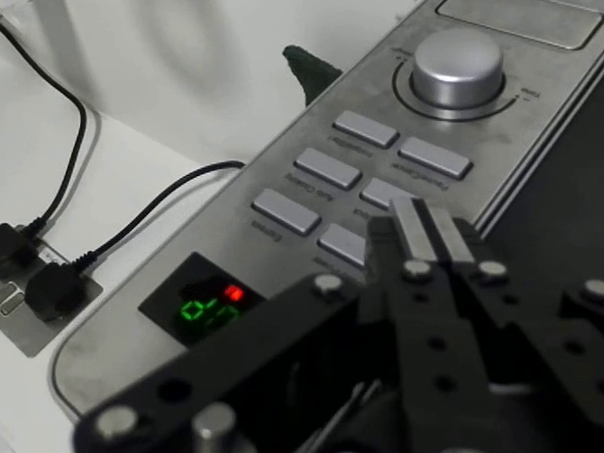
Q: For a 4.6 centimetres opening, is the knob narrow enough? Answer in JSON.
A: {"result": true}
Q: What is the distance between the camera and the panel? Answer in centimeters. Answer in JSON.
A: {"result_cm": 24.9}
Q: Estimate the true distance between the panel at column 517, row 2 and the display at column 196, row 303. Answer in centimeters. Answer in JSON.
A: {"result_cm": 17.6}
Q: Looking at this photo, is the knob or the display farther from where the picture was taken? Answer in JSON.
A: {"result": "knob"}
